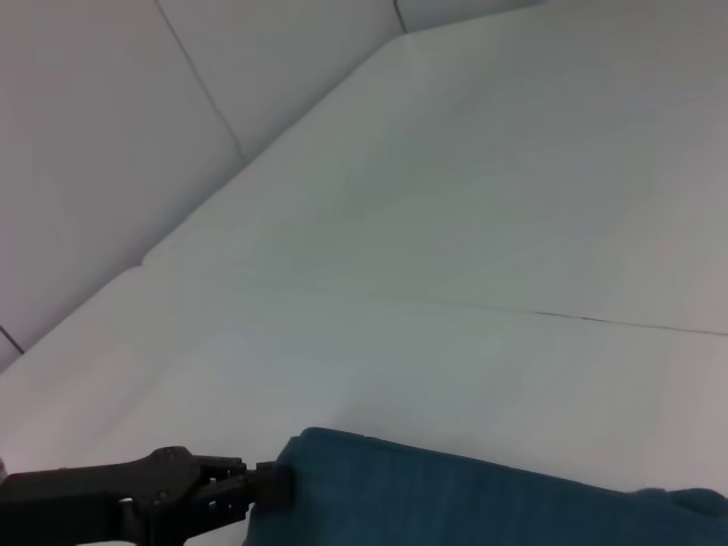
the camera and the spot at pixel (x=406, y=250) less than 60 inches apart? yes
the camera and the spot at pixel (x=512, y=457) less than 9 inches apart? no
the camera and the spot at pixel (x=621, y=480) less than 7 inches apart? no
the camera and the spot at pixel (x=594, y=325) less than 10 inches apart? no
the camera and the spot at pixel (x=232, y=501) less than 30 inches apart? yes
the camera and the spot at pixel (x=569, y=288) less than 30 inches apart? yes
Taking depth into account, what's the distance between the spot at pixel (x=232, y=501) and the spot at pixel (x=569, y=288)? ~10.3 inches
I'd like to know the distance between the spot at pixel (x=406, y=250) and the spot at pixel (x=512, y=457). ~10.1 inches
